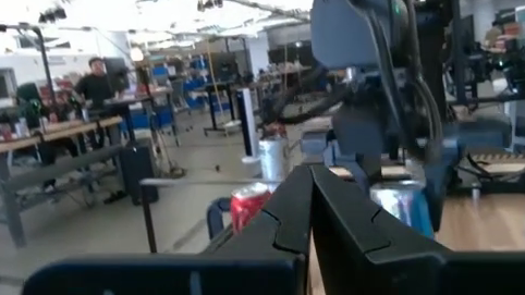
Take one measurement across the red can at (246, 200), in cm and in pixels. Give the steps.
Real size ≈ 6.5 cm
Opposite edges: (231, 217), (262, 184)
Size in the image = √((262 - 231)² + (217 - 184)²) = 45 px
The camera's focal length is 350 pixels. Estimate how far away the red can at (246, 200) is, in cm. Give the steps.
Distance from the camera = focal length · real size / size in the image = 350 · 6.5 / 45 = 50.6 cm
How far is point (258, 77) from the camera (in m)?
5.186
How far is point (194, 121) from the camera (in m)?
5.769
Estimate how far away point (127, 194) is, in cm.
375.4
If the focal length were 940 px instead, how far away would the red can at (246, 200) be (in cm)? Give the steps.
Distance from the camera = focal length · real size / size in the image = 940 · 6.5 / 45 = 135.8 cm
